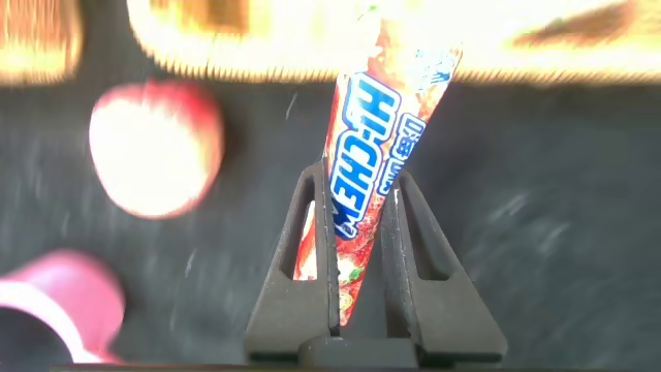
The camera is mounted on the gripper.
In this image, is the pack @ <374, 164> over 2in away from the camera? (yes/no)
yes
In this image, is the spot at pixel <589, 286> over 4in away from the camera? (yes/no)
yes
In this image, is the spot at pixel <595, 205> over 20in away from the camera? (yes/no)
no
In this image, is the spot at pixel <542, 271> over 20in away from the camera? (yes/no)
no
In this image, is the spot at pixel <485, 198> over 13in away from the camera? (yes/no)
no
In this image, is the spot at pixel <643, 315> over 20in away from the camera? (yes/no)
no
